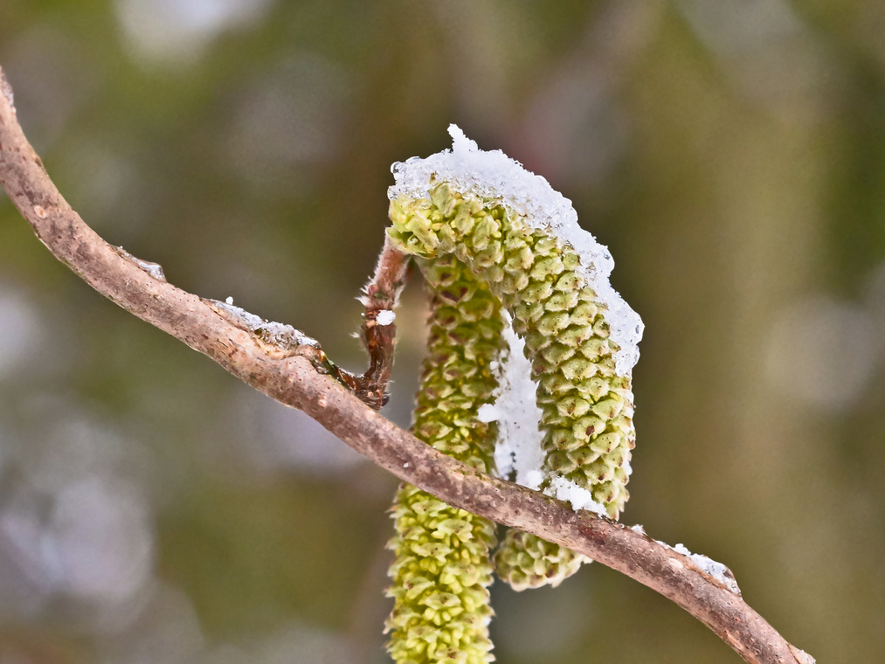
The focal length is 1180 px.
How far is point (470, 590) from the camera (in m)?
0.092
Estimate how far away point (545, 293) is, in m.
0.084
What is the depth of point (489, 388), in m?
0.094
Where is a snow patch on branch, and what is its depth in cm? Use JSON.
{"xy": [265, 328], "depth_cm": 8.5}
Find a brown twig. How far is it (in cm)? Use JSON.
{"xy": [385, 330], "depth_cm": 8.5}
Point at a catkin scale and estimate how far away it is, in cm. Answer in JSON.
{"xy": [445, 584], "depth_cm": 9.1}
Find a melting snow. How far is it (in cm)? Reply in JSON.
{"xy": [536, 213], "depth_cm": 8.5}
